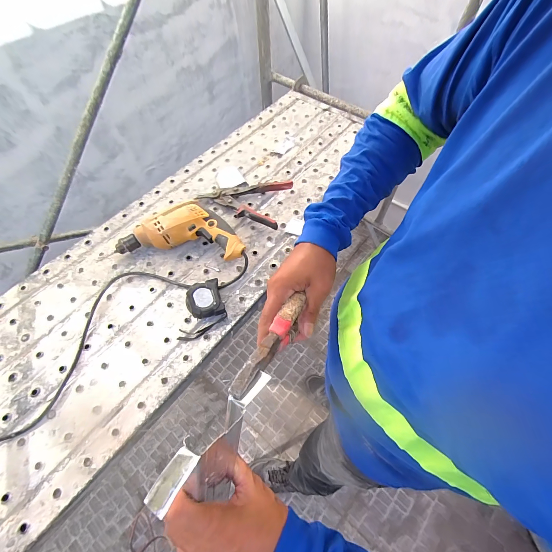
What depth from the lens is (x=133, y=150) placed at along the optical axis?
0.90 metres

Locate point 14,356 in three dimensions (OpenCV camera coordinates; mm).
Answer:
(-477, 147, 513)

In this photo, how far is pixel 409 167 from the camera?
14.64 inches

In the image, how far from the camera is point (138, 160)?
3.059 feet

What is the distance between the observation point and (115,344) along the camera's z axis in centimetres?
52.3

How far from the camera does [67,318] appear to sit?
0.55 meters

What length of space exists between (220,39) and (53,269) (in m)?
0.89

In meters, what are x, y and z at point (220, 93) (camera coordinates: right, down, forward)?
(-0.207, -0.681, 1.050)

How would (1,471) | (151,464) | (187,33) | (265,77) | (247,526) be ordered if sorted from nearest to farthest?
(247,526)
(1,471)
(187,33)
(265,77)
(151,464)

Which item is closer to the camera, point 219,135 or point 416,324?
point 416,324

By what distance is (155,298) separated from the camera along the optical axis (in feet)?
1.86

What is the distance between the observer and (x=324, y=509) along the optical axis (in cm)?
111.2

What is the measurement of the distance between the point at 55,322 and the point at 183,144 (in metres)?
0.76

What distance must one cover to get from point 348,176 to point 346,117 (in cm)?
64.3

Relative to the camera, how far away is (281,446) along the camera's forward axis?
4.005 ft

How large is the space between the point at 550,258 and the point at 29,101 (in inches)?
37.20

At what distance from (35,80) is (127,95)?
22.1 centimetres

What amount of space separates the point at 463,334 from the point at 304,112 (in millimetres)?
894

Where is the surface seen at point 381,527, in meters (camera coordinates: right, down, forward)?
(0.405, 0.966, 1.083)

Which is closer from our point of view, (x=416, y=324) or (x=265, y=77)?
(x=416, y=324)

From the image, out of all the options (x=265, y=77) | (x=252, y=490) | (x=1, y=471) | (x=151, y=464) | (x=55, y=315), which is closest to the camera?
(x=252, y=490)

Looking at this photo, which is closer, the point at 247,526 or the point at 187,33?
the point at 247,526

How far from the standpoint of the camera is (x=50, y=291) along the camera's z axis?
0.58m
